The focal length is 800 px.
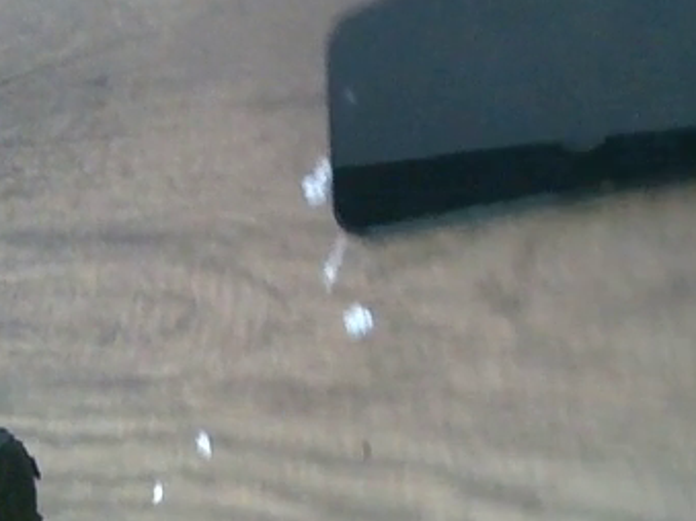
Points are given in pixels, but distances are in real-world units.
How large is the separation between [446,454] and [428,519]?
0.056 ft

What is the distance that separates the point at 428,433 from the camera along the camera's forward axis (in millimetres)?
212

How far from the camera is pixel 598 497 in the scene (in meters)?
0.186

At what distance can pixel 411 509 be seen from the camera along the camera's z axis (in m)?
0.211

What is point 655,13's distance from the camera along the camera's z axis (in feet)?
0.620

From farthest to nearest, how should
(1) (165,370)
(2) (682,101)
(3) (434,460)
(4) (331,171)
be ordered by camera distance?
(1) (165,370), (4) (331,171), (3) (434,460), (2) (682,101)

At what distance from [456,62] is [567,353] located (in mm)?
83

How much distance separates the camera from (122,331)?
10.92 inches

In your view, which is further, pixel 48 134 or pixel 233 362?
pixel 48 134

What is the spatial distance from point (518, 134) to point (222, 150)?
107 mm

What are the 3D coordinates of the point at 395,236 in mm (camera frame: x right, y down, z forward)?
(14, -7, 227)

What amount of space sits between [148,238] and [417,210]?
0.104 metres

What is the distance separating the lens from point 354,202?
23.0cm

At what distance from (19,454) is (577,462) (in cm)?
13.4

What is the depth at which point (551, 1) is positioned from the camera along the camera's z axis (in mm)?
205

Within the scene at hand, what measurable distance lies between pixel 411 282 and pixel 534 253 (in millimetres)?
36

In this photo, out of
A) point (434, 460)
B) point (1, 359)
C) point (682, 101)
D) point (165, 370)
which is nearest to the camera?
point (682, 101)

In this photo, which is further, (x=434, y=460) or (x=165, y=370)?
(x=165, y=370)

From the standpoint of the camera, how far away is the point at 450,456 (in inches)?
8.17

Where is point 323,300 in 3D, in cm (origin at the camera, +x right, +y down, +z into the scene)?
(-0.7, 1.1, 23.6)

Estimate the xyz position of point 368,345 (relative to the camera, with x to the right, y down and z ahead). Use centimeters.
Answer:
(0.6, 2.3, 22.5)

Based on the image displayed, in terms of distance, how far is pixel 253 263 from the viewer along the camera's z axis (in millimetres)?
252
